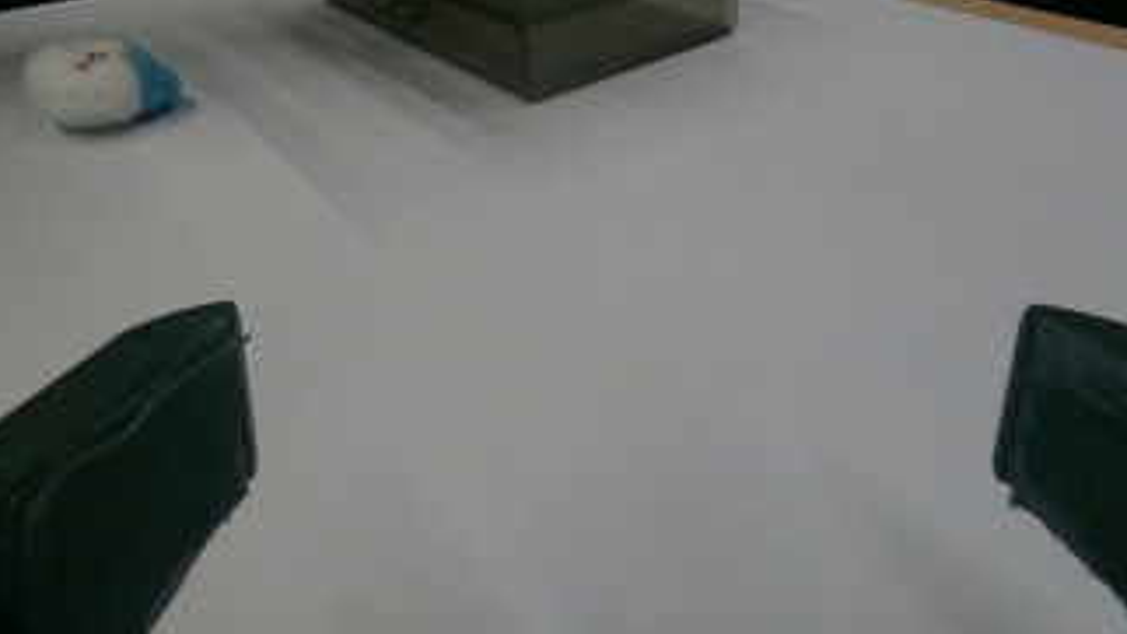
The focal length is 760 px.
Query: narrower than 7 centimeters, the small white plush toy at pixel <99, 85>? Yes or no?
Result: Yes
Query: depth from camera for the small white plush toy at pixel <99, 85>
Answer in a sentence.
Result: The camera sees the small white plush toy at pixel <99, 85> at a depth of 32 centimeters.
